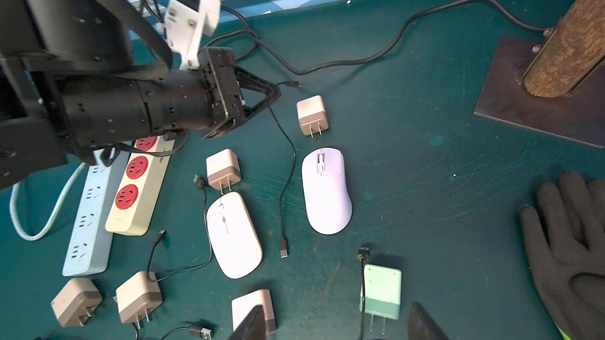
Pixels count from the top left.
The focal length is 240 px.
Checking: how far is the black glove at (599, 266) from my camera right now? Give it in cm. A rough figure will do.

24 cm

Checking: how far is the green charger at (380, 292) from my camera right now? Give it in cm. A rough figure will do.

26 cm

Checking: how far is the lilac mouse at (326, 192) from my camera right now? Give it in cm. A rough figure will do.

31 cm

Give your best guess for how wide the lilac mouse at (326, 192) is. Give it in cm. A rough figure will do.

6 cm

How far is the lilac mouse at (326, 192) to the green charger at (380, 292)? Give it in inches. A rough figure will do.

5 in

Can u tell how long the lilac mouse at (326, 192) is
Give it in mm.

114 mm

